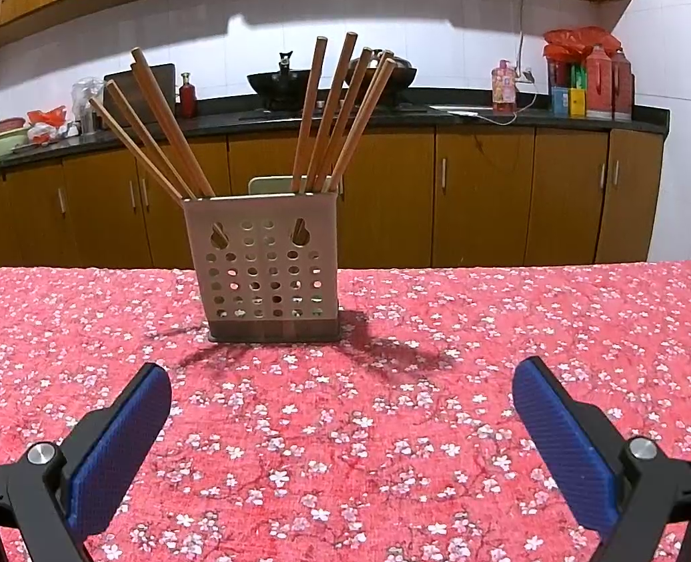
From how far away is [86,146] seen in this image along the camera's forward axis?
1356 mm

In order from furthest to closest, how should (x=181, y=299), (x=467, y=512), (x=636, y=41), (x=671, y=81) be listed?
(x=636, y=41), (x=671, y=81), (x=181, y=299), (x=467, y=512)

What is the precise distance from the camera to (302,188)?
32.5cm

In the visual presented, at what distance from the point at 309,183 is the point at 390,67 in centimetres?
11.4

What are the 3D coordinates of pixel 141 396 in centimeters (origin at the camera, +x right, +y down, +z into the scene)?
(-5.2, 3.1, 9.4)

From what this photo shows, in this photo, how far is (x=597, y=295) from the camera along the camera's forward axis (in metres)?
0.444

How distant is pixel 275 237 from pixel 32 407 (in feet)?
0.897

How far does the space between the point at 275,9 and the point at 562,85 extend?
150.1 cm

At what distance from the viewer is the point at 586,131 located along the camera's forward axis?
4.611 ft

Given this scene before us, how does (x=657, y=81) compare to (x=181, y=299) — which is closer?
(x=181, y=299)

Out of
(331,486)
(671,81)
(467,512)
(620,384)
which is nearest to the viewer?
(467,512)

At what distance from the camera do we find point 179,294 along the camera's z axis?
18.66 inches

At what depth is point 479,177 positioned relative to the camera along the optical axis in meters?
1.482

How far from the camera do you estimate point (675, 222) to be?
1.441 meters

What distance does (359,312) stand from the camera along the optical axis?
17.16 inches

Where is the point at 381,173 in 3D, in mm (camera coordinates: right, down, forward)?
(131, -392, 1465)

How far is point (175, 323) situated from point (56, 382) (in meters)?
0.148

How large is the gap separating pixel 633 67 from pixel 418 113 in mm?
1294

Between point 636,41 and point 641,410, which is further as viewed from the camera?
point 636,41

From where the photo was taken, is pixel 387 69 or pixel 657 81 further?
pixel 657 81

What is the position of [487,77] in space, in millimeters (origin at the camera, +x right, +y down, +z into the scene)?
(732, -1023, 1822)

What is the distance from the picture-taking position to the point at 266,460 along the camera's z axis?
256 millimetres

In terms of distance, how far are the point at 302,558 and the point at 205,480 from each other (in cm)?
8.5
